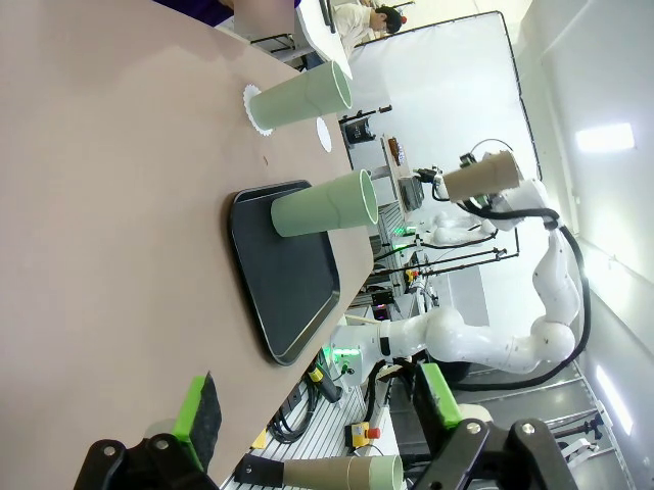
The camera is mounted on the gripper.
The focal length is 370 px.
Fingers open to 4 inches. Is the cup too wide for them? no
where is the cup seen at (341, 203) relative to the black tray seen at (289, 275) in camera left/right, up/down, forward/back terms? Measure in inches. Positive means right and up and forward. +3.3, +4.3, -3.0
